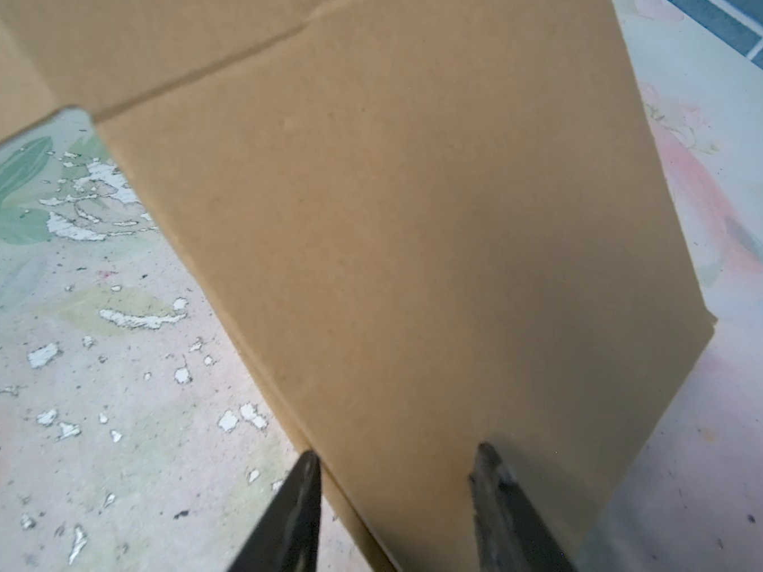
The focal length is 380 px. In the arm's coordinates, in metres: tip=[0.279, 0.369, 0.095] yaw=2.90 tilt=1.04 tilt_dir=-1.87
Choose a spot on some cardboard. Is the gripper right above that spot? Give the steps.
Cardboard: at (349, 72)
Where the gripper would land: (388, 463)
Error right in the image ≈ -0.015 m
Error up in the image ≈ 0.068 m
Image right, in the arm's axes = (cos(yaw), sin(yaw)) = (cos(2.90), sin(2.90)) = (-0.971, 0.239)
Image up, in the arm's axes = (-sin(yaw), cos(yaw)) = (-0.239, -0.971)
Move = error right × image right + error up × image up = -0.015 × (-0.971, 0.239) + 0.068 × (-0.239, -0.971) = (-0.002, -0.070) m
New position = tip + move = (0.279, 0.369) + (-0.002, -0.070) = (0.277, 0.299) m
Distance to move = √((-0.002)² + (-0.070)²) = 0.070 m
Lined up (within 0.02 m)? 0.070 ≥ 0.02, so no
